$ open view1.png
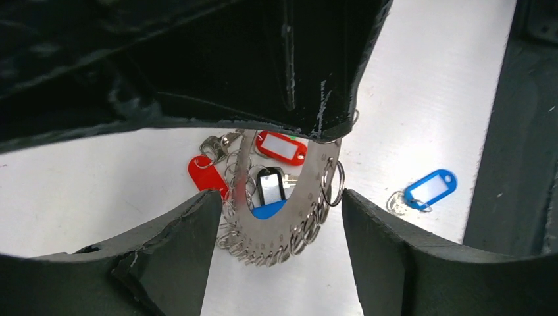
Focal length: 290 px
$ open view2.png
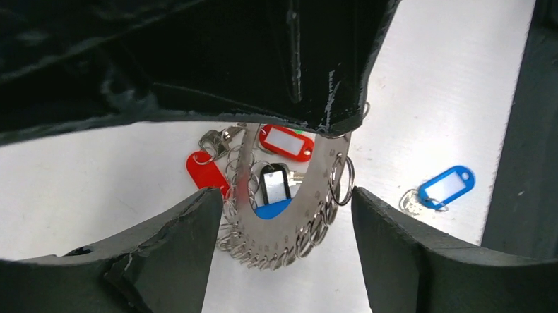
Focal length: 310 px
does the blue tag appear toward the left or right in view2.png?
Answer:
right
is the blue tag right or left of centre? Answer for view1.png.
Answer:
right
